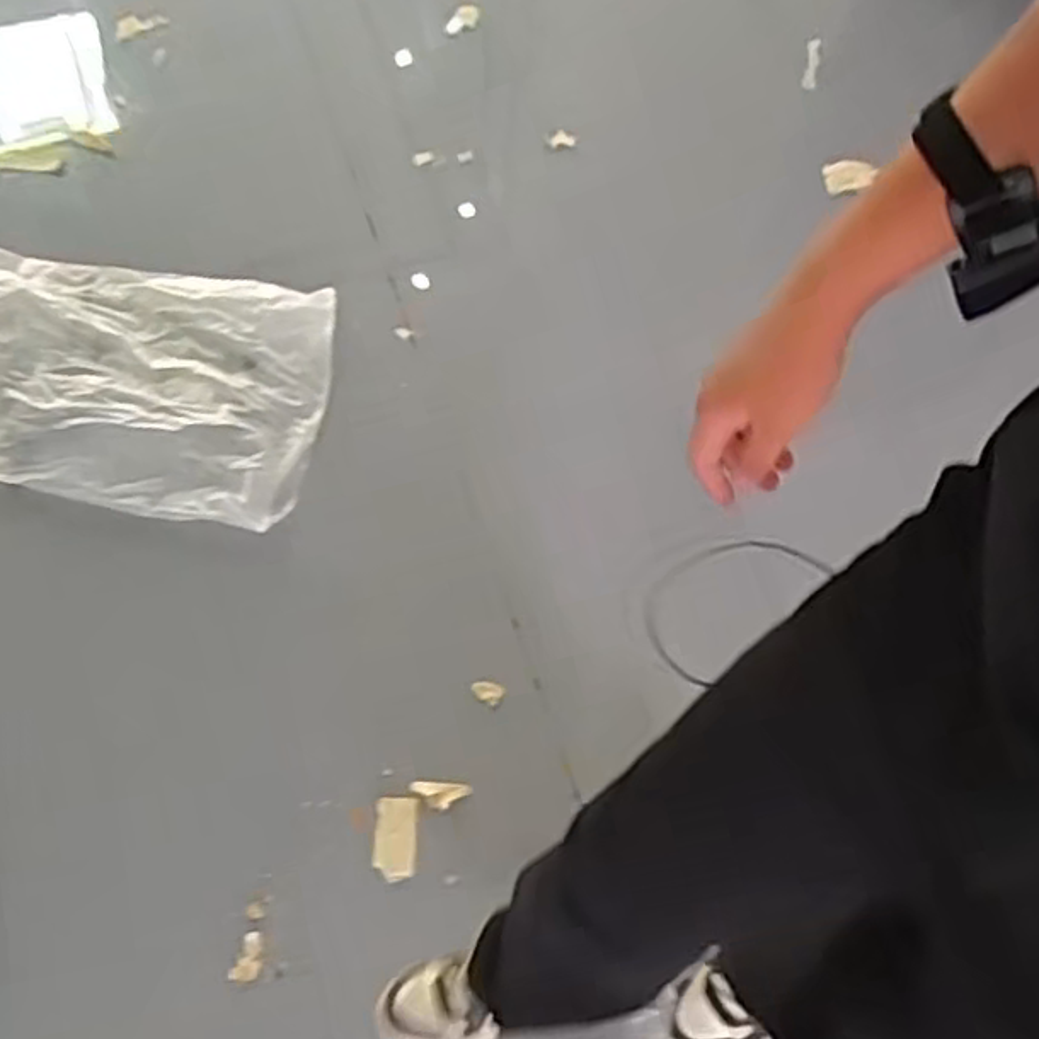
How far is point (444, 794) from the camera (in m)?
1.371
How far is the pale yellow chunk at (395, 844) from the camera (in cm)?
135.5
